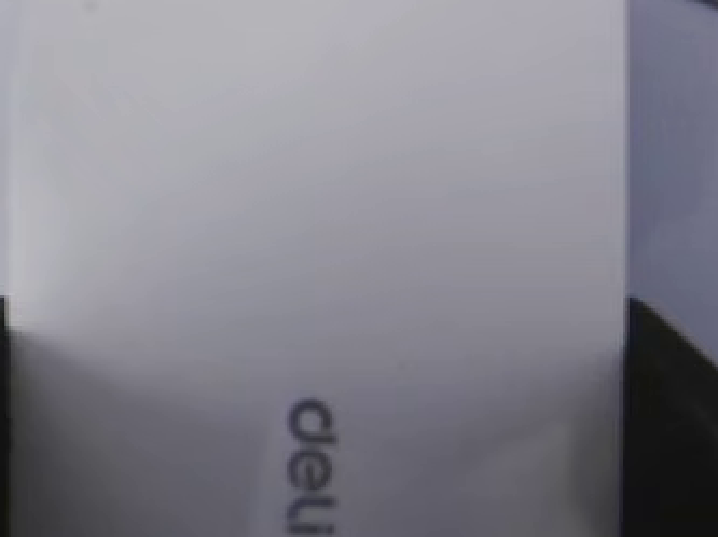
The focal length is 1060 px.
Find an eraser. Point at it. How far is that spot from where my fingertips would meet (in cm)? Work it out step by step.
Where the fingertips would meet: pixel (309, 359), depth ≈ 12.1 cm
Eraser: pixel (322, 242), depth ≈ 10.3 cm
Forward = object depth - fingertip depth = 10.3 - 12.1 = -1.8 cm
Right of the fingertips ≈ 0.1 cm
Down from the fingertips ≈ -1.5 cm
Straight-line distance = sqrt(forward^2 + right^2 + down^2) = sqrt((-1.8)^2 + 0.1^2 + (-1.5)^2) = 2.3 cm
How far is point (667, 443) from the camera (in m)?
0.091
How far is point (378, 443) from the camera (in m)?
0.103
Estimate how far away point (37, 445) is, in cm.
10.4
